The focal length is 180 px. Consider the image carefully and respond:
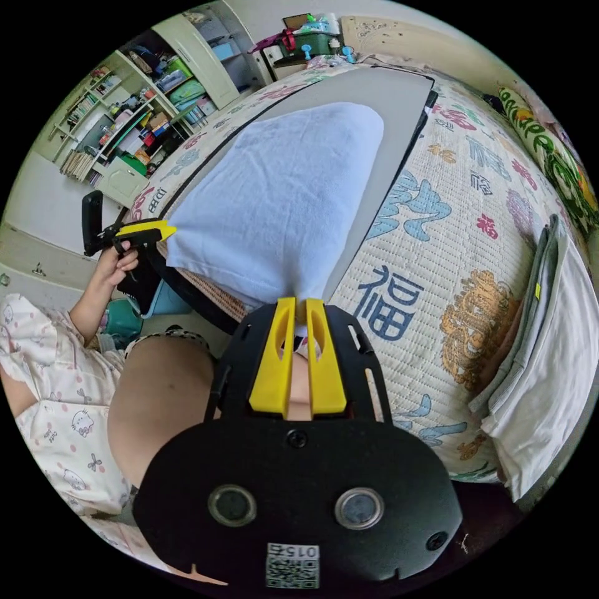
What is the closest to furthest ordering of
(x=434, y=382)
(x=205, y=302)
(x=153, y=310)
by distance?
(x=434, y=382), (x=205, y=302), (x=153, y=310)

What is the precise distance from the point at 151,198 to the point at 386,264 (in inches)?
37.25

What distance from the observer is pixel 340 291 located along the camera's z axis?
0.28 metres

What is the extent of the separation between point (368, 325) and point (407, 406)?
0.511ft

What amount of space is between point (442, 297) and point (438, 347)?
3.32 inches

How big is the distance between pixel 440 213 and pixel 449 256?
0.10 m

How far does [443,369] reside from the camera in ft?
0.71

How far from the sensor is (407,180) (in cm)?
27.5

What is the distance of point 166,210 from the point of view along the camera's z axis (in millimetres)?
472

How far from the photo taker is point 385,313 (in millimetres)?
256

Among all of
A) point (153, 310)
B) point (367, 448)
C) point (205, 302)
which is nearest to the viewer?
point (367, 448)

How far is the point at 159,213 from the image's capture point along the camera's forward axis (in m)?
0.50

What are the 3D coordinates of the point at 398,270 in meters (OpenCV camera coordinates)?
(0.172, -0.059, 0.261)

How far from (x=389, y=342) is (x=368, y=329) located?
0.128ft

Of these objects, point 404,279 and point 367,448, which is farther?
point 404,279

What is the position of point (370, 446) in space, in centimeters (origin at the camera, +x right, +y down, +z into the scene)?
(2.3, 4.3, 4.1)

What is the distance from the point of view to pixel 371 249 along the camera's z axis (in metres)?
0.28

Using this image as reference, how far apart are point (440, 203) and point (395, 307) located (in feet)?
0.84

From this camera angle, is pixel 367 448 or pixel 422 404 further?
pixel 422 404

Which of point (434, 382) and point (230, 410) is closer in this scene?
point (230, 410)

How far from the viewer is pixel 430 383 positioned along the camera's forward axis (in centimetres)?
21.9

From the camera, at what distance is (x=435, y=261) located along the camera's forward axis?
24.4cm

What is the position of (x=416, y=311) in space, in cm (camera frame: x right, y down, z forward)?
(19.5, 0.9, 24.5)
